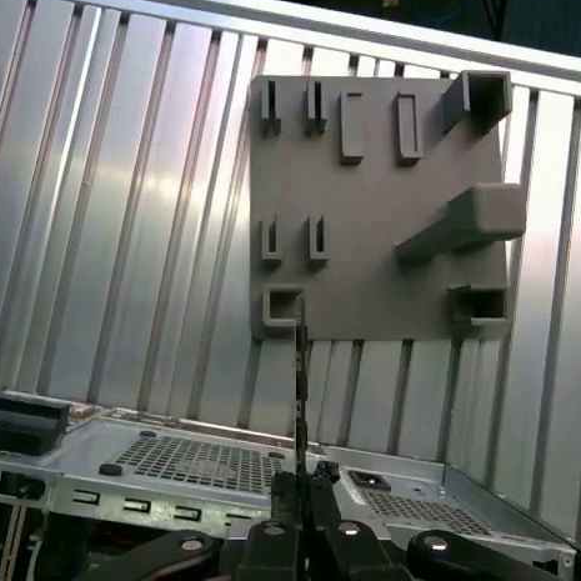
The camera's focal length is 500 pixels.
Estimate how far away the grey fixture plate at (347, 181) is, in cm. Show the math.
Real span ≈ 21.6 cm
Opposite edges: (377, 79), (379, 339)
Span in the image = sqrt((379 - 377)^2 + (339 - 79)^2) = 260 px
Depth = focal length * real span / span in the image = 500 * 21.6 / 260 = 41.5 cm
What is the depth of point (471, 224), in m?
0.262
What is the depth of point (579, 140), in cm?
41.7
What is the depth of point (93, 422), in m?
0.336
